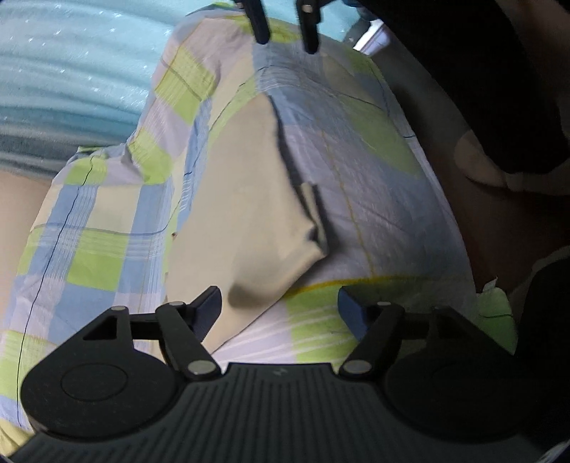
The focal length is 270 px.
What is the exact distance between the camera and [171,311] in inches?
3.57

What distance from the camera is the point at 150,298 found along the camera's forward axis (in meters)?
0.547

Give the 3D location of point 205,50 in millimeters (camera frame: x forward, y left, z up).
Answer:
(488, 182, 414)

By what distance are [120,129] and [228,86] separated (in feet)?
2.125

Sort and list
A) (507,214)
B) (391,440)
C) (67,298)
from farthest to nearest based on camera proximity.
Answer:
(67,298) → (507,214) → (391,440)

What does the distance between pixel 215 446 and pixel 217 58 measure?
650mm

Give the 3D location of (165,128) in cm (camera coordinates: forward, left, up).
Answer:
(62.7, 32.0, 27.4)

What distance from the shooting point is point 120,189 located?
69.1 centimetres

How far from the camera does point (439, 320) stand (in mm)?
80

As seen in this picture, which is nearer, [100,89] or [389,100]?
[389,100]

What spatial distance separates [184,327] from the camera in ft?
0.258

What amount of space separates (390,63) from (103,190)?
38.14 inches

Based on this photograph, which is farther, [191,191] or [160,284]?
[160,284]

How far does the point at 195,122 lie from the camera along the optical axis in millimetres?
543

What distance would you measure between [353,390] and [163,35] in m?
0.919

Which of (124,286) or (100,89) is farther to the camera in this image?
(100,89)

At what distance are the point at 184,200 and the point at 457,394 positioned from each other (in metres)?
0.500

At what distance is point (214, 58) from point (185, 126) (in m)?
0.192

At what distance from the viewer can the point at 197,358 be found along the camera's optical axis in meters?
0.063

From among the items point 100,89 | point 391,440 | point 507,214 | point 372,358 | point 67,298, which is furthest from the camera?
point 100,89

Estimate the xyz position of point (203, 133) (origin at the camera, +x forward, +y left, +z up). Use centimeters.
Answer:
(47.9, 15.8, 18.8)

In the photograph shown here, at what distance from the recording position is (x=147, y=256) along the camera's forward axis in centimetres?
61.5

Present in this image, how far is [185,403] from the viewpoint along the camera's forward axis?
0.046 meters
